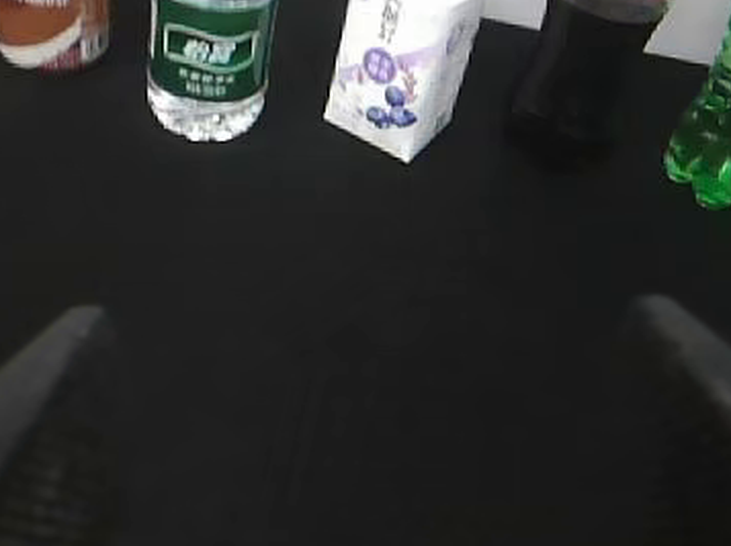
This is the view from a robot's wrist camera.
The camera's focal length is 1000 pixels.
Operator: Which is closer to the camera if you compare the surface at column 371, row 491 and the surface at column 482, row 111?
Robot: The nearer to the camera, of the surface at column 371, row 491 and the surface at column 482, row 111, is the surface at column 371, row 491.
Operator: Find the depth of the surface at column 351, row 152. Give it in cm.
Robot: The camera is separated from the surface at column 351, row 152 by 50.3 centimeters.
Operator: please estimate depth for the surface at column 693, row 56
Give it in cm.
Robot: The surface at column 693, row 56 sits 63.8 centimeters from the camera.
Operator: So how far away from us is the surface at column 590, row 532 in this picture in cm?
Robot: From where the picture was taken, the surface at column 590, row 532 is about 36.7 centimeters away.
